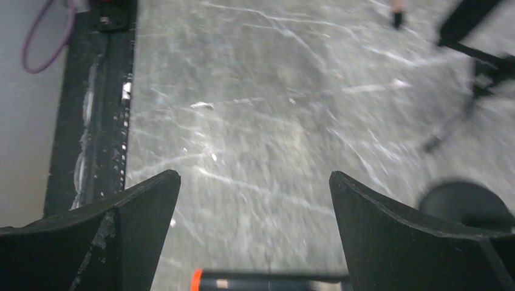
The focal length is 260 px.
Input: Estimate the left/right move needed to align the gripper with the small tripod stand located at 494,68. Measure in centimetres. Leave out the unit. Use signs: + is right.
Output: +27.8
Input: Could you estimate how far the small tripod stand located at 494,68 is from the camera (centimetres)? Leave out the unit.
Output: 30.7
